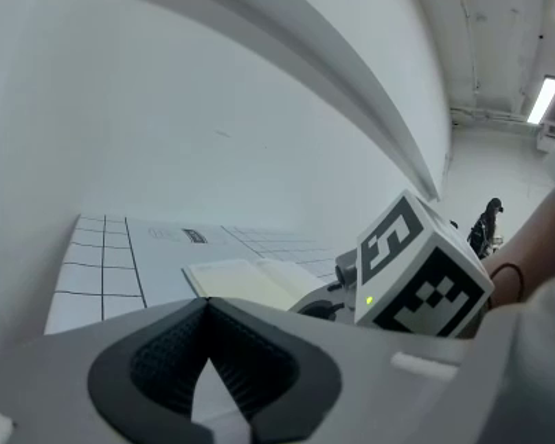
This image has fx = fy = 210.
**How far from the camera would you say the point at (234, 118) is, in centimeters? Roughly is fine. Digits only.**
55

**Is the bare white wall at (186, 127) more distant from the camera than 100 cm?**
no

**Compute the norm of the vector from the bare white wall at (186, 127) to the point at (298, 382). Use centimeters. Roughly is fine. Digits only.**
55

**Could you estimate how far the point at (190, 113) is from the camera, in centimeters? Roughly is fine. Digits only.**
46

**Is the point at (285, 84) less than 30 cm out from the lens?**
no

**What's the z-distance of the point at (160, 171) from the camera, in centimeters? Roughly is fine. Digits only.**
45

